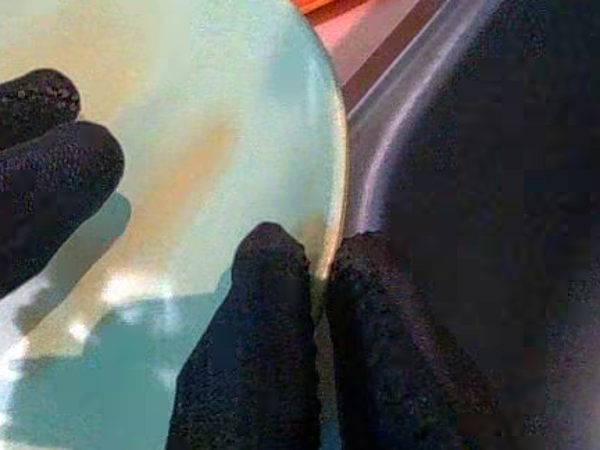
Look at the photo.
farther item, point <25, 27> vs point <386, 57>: Point <386, 57>.
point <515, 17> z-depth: 22.2cm.
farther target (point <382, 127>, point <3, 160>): Point <382, 127>.
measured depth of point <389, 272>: 7.9cm.
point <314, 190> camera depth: 10.7cm.
